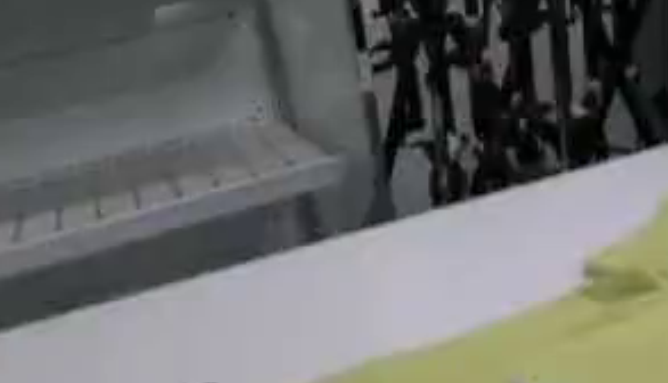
camera distance: the spot at <580, 28> less than the spot at <35, 87>?
=> nope
camera distance: the spot at <616, 78> less than the spot at <199, 204>?
=> nope
camera distance: the spot at <520, 58> less than the spot at <655, 69>?
=> yep
is the camera less than 3 feet away from the spot at <299, 229>
=> nope
What is the direct line distance between the spot at <616, 78> and the spot at <35, 87>, in feet?
=> 3.7 feet or so.
